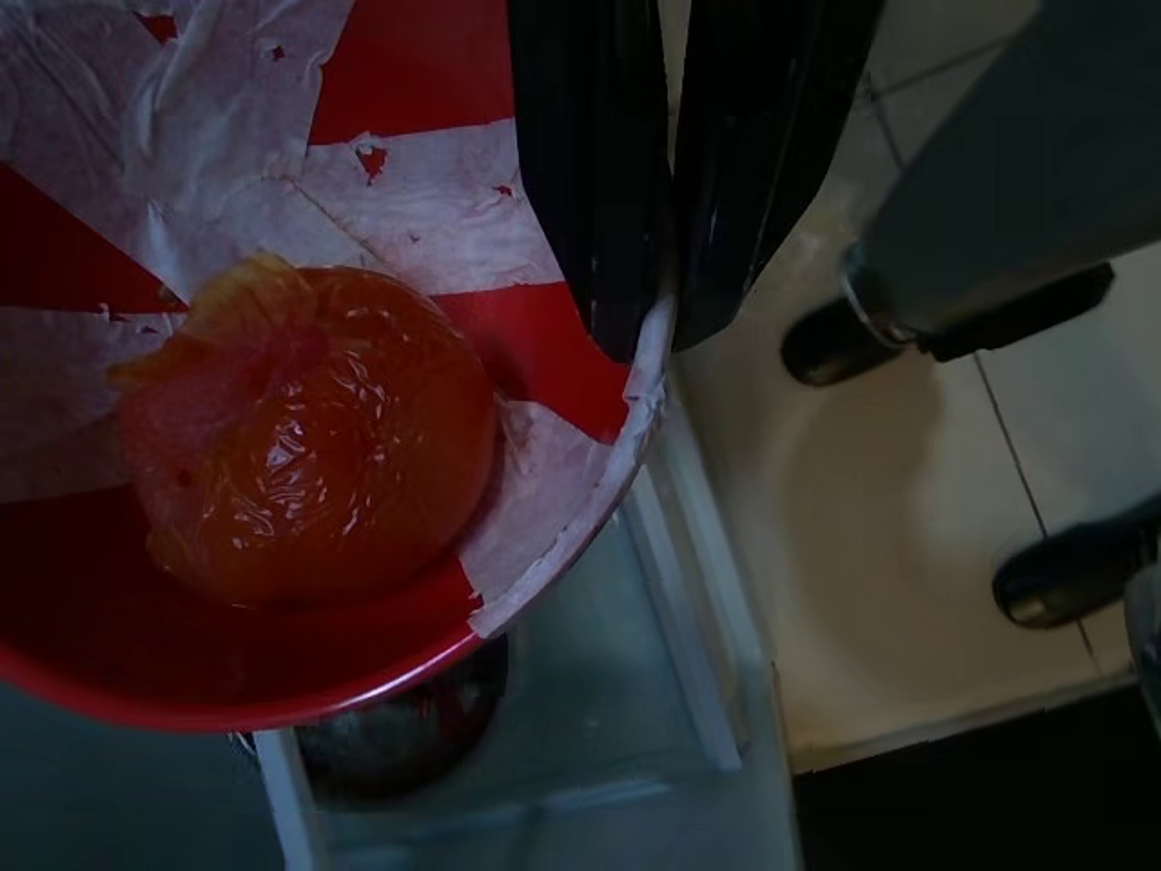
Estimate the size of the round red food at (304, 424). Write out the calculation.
Physical size ≈ 6.8 cm
Edge pixels: (128, 465), (489, 383)
Apparent size = √((489 - 128)² + (465 - 383)²) = 370 px
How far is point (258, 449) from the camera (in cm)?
11.8
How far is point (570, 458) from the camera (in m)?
0.127
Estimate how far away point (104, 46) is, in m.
0.139
